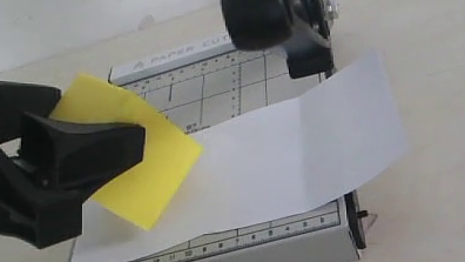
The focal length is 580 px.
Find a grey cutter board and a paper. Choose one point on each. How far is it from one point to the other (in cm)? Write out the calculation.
Grey cutter board: pixel (204, 82), depth ≈ 44.2 cm
Paper: pixel (283, 159), depth ≈ 35.9 cm
Difference in the image plane ≈ 9.0 cm
Depth difference = 44.2 − 35.9 = 8.3 cm
Distance = √(difference in the image plane² + depth difference²) = √(9.0² + 8.3²) = 12.2 cm
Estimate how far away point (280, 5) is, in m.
0.16
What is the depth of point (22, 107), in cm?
29.6
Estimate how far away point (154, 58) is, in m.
0.47
